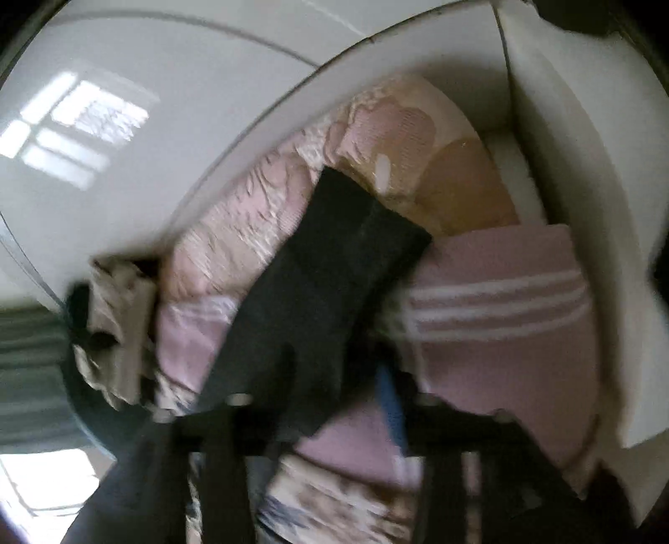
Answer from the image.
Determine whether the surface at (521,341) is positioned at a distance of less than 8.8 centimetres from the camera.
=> no
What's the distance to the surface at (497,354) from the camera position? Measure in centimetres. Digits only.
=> 11.6
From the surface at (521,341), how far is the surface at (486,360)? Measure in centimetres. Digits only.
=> 2.3
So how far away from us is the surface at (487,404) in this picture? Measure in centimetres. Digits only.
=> 11.4
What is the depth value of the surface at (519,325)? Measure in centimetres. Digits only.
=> 11.2
